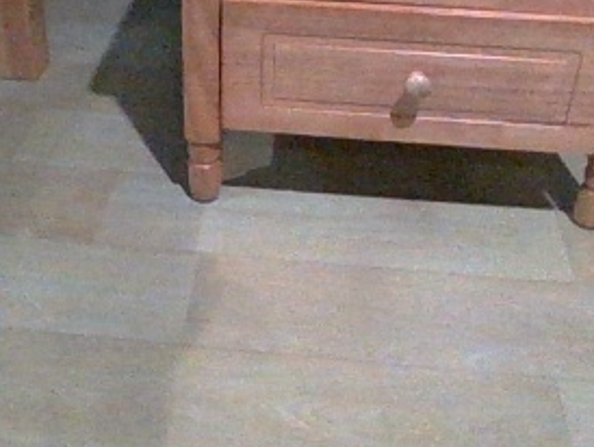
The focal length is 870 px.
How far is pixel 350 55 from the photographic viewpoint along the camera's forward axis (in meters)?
0.79

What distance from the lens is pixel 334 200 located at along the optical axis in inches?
36.77

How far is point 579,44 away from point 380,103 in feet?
0.61

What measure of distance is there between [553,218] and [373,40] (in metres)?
0.29

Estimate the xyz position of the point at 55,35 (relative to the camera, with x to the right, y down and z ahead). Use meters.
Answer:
(-0.338, -0.262, 1.176)

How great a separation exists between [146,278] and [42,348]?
121 mm

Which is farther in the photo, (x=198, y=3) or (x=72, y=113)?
(x=72, y=113)

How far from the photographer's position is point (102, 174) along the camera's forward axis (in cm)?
94.4

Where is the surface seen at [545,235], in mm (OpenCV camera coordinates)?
(253, 10, 905)

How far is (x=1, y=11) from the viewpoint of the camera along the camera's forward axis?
101.4cm

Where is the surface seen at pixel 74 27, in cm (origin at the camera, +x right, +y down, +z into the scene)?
(-31.7, -27.9, 119.8)

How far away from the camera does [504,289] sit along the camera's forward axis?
2.751ft

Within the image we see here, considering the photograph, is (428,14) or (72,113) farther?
(72,113)

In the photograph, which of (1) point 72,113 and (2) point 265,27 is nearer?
(2) point 265,27

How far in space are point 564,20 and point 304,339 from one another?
36.3 centimetres

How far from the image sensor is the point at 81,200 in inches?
35.74

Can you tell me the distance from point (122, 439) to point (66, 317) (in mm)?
144

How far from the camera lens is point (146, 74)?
1.11m

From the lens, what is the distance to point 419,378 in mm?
748

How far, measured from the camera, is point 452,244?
34.88 inches

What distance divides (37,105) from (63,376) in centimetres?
43.7
